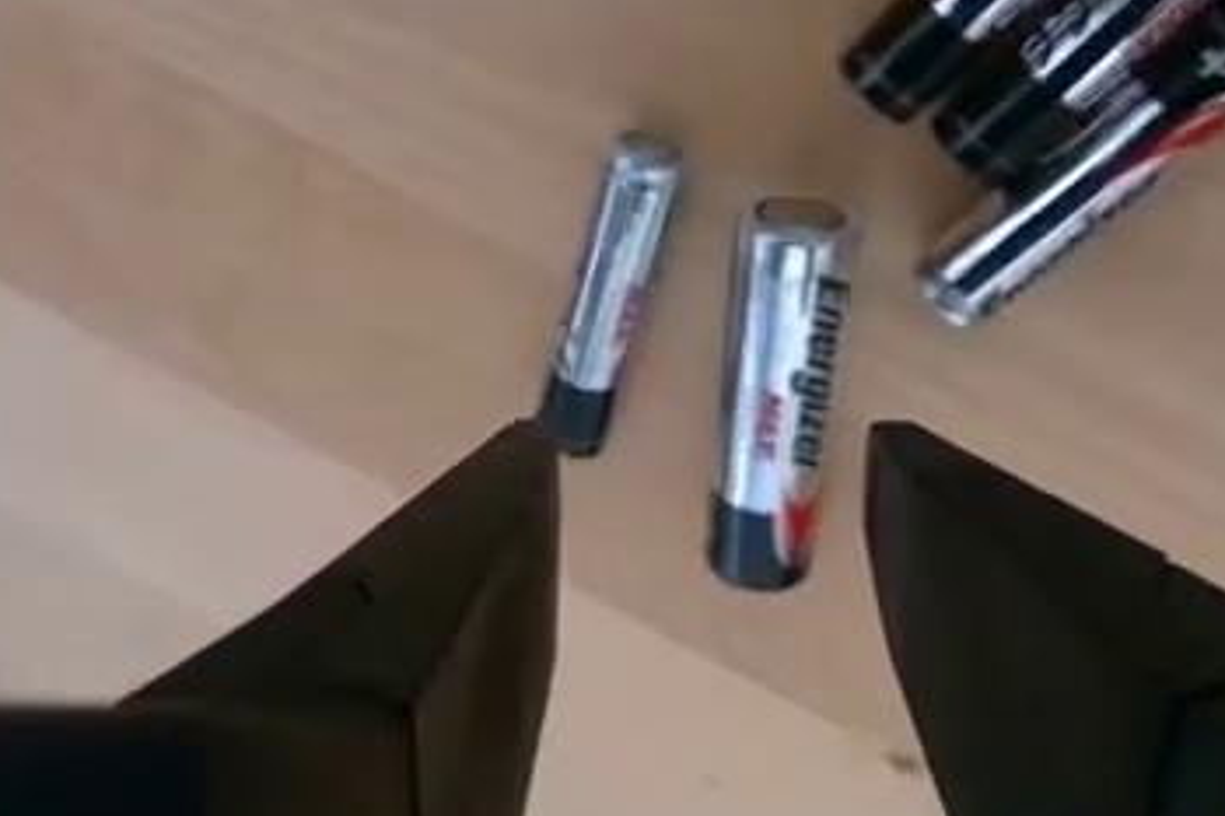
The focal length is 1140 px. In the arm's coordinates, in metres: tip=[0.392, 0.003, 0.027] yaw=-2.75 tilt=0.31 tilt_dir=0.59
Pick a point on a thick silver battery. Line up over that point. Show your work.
Thick silver battery: pixel (785, 386)
Going straight down, the gripper lands at: (782, 368)
Gap right in the picture ≈ 0.000 m
Gap up in the picture ≈ -0.002 m
Picture right, in the arm's axes = (cos(yaw), sin(yaw)) = (cos(-2.75), sin(-2.75)) = (-0.924, -0.382)
Picture up, in the arm's axes = (-sin(yaw), cos(yaw)) = (0.382, -0.924)
Move = gap right × picture right + gap up × picture up = 0.000 × (-0.924, -0.382) + (-0.002) × (0.382, -0.924) = (-0.001, 0.002) m
New position = tip + move = (0.392, 0.003) + (-0.001, 0.002) = (0.391, 0.005) m
Length of the move = √((-0.001)² + 0.002²) = 0.002 m
Lined up before the move (within 0.02 m)? 0.002 < 0.02, so yes
